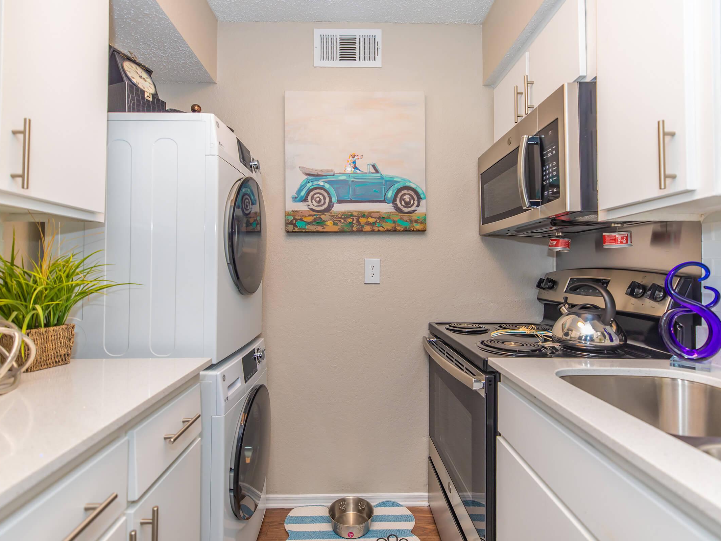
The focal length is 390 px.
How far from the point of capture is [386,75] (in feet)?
7.06

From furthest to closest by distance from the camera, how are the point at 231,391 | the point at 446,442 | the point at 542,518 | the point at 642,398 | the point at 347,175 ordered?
the point at 347,175 > the point at 446,442 > the point at 231,391 > the point at 642,398 > the point at 542,518

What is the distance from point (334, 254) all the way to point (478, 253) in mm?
809

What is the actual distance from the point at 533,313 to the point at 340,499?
146 centimetres

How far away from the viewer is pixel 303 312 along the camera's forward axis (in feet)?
7.01

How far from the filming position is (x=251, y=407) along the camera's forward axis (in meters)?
1.59

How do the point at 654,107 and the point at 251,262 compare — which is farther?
the point at 251,262

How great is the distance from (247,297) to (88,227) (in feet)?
2.06

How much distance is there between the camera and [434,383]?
1984mm

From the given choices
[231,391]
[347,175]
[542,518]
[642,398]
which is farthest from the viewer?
[347,175]

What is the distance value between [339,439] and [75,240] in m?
1.55

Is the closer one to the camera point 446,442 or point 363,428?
point 446,442

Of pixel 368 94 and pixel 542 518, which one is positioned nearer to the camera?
pixel 542 518

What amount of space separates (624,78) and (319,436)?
2.03 meters

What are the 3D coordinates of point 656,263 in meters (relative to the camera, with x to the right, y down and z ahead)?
(1.09, -0.03, 1.42)

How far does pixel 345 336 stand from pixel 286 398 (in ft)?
1.52

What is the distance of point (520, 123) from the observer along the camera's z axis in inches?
63.4

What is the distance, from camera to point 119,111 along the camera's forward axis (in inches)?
55.0

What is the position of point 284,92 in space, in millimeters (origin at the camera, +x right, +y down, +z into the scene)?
(-417, -977, 2138)

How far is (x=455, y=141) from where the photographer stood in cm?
217

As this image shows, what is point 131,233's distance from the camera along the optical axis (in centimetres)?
136

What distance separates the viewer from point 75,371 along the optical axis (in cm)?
114

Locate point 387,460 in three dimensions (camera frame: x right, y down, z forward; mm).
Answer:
(147, 1039, 2132)
